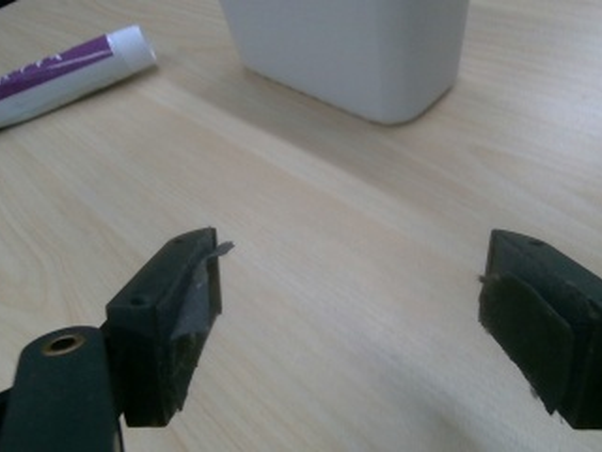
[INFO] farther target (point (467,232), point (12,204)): Point (12,204)
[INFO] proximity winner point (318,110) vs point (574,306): Point (574,306)
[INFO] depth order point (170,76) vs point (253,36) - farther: Point (170,76)
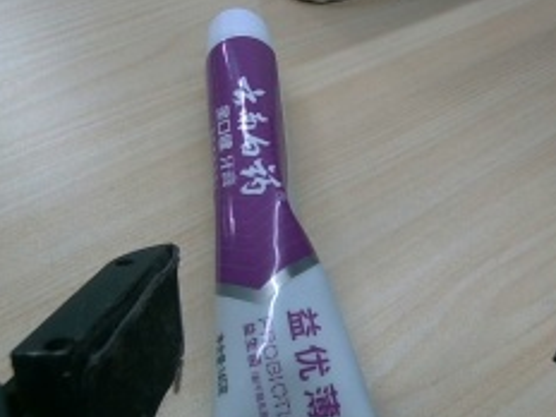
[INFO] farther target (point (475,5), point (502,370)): Point (475,5)
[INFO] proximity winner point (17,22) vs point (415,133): Point (415,133)
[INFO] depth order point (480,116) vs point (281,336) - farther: Point (480,116)
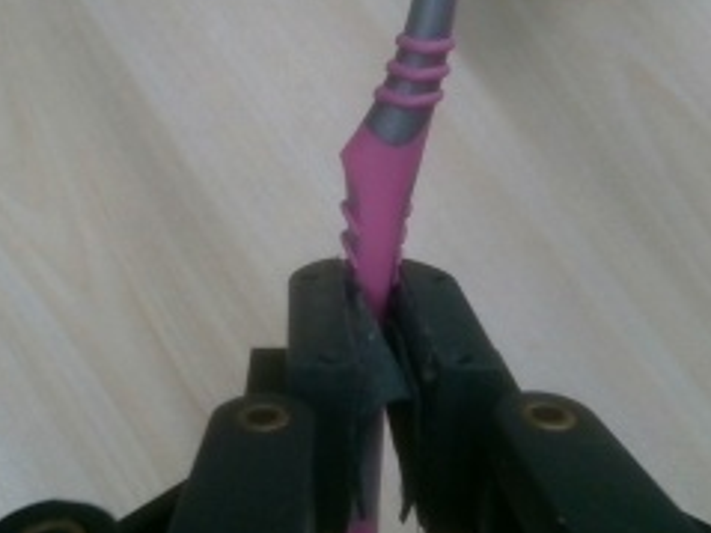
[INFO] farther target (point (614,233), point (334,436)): Point (614,233)
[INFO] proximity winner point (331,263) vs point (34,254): Point (331,263)
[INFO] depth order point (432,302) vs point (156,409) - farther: Point (156,409)
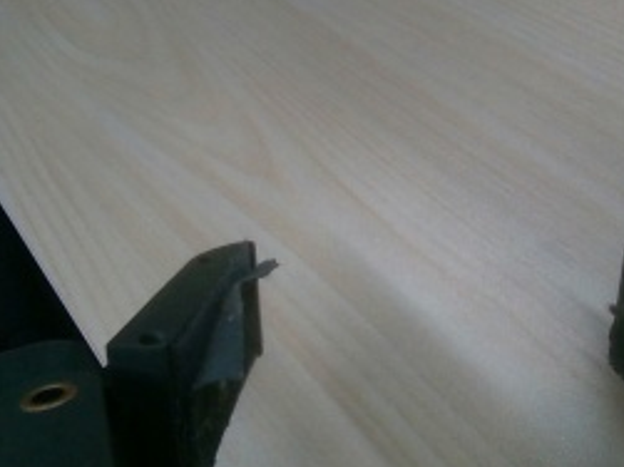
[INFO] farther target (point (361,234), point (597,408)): Point (361,234)
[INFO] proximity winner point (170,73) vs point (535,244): Point (535,244)
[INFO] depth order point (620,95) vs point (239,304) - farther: Point (620,95)
